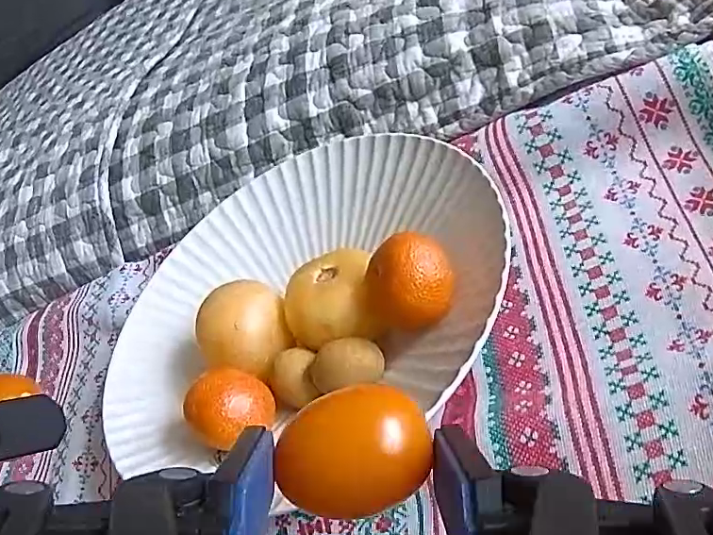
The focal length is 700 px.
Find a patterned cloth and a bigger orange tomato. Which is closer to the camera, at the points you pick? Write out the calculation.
Patterned cloth: at (685, 326), depth ≈ 24.4 cm
Bigger orange tomato: at (355, 454), depth ≈ 13.4 cm
Comparison: 13.4 < 24.4
Closer: bigger orange tomato
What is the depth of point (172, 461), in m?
0.295
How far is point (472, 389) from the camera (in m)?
0.279
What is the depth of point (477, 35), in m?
0.369
